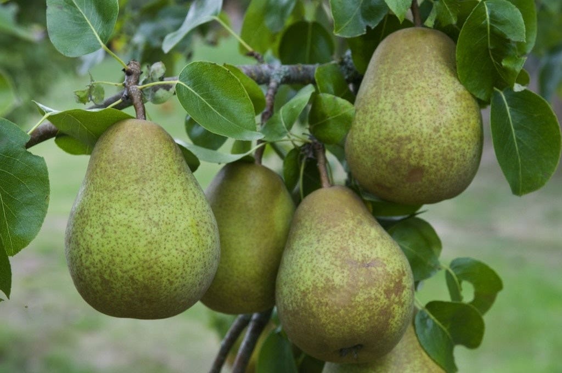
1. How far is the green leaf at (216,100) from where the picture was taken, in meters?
About 0.571 meters.
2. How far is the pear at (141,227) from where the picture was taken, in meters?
About 0.536 meters.
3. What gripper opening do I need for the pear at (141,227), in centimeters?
Roughly 7.6 centimeters.
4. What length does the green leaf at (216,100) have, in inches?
2.1 inches.
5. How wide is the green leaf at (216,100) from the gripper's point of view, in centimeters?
About 3.1 centimeters across.
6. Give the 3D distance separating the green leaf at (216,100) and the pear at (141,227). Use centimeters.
8.3 centimeters or so.
